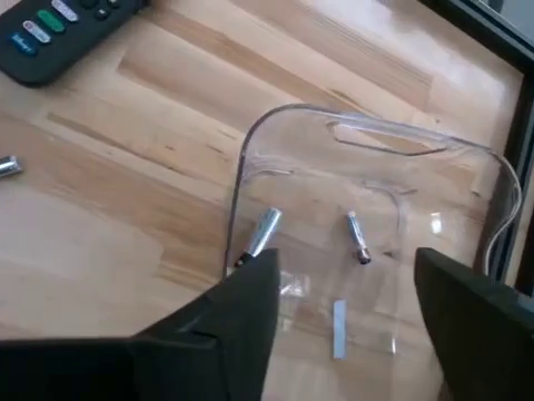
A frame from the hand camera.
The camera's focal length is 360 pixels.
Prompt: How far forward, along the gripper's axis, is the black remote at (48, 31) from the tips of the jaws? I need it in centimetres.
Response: Approx. 13.7cm.

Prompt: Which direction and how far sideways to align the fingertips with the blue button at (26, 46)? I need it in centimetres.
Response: Estimate: 18.0cm left.

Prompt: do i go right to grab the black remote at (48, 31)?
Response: No

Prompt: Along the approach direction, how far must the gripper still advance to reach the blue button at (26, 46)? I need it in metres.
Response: 0.129m ahead.

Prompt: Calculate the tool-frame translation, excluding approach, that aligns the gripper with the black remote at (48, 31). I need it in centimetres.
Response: Move 17.0cm left and 7.5cm up.

